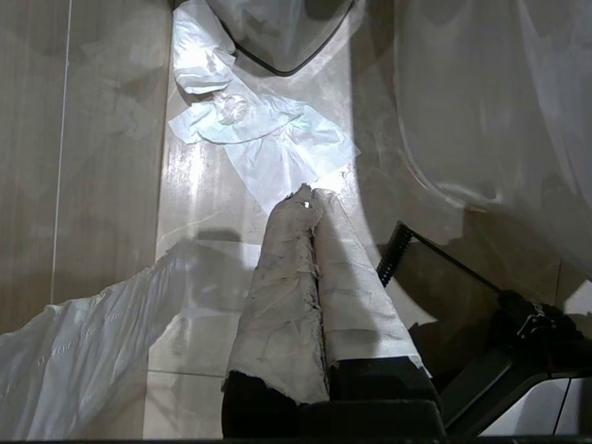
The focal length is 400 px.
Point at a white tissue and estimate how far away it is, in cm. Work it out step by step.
Position in the image: (203, 45)
Edge pixels: (172, 46), (234, 46)
Size in the image = 234 − 172 = 62 px
True size ≈ 8.7 cm
Depth = focal length × true size / size in the image = 400 × 8.7 / 62 = 56.1 cm
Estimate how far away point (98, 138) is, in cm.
38.4
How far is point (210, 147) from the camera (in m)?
0.59
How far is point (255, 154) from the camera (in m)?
0.58
